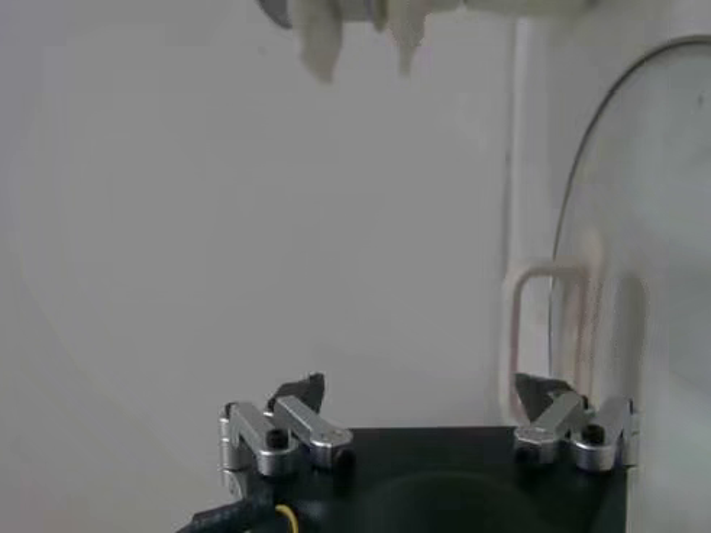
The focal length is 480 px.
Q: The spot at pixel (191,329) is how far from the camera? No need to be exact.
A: Somewhere near 69cm.
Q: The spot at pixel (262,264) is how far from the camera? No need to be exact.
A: Somewhere near 67cm.
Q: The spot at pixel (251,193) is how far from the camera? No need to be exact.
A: Somewhere near 66cm.
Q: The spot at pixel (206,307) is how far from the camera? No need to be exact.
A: Somewhere near 69cm.
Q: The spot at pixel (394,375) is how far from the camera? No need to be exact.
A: Somewhere near 66cm.
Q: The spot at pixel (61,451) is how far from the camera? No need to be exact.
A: Somewhere near 75cm.
